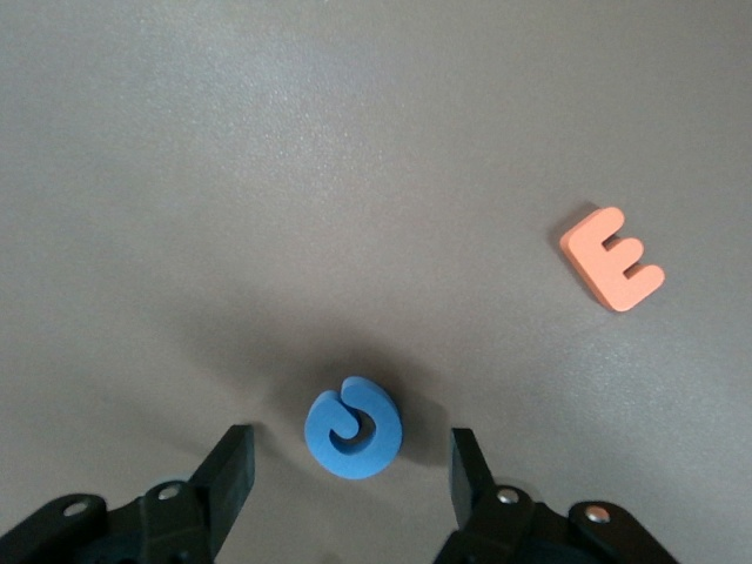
Query: Gripper-to-round blue letter at <353, 429> alignment offset, please. (in meters)
Result: 0.002 right / 0.016 up
Query: Estimate how far from the lens the round blue letter at <353, 429> is. (in meters) Number only.
Result: 0.151
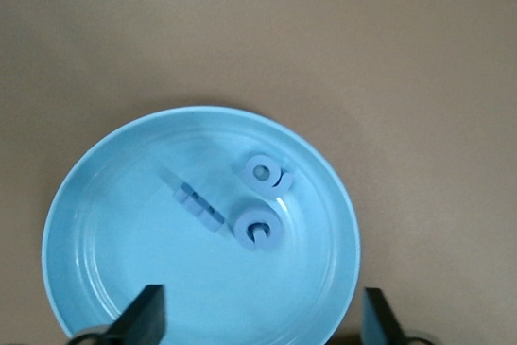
Query: Gripper-to-blue plate at <125, 223> alignment offset, please. (in meters)
Result: 0.096 left / 0.020 up
Query: Estimate how far from the lens the blue plate at <125, 223> is. (in meters) Number only.
Result: 0.239
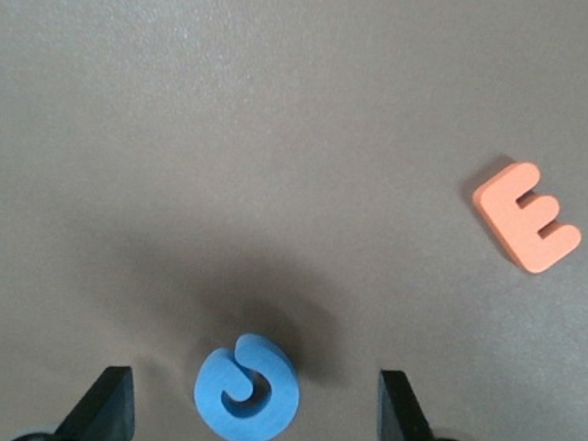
Query: Gripper-to-blue round letter at <245, 390> alignment offset, please. (in meters)
Result: 0.003 left / 0.004 up
Query: Estimate how far from the lens the blue round letter at <245, 390> is. (in meters) Number only.
Result: 0.164
